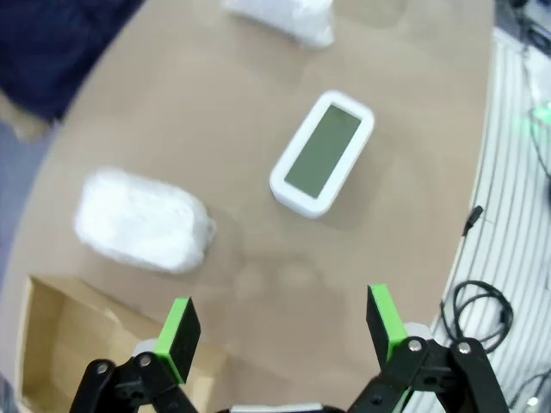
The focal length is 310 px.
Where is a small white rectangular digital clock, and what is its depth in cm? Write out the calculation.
Location: (314, 165)
Endpoints: (293, 136), (349, 170)
Size in the image = √((349 - 293)² + (170 - 136)²) = 66 px
Actual size ≈ 7.1 cm
Distance from the camera = focal length × actual size / size in the image = 310 × 7.1 / 66 = 33.3 cm
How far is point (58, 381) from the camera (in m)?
0.329
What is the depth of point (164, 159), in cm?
38.2
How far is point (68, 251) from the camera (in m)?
0.366
